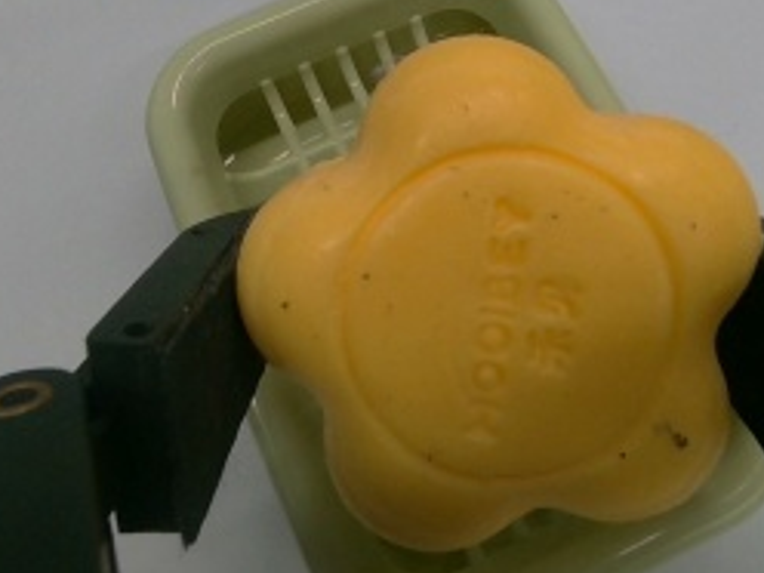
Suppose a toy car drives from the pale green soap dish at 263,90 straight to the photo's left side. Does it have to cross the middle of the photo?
no
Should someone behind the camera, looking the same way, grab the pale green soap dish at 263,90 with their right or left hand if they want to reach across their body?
right
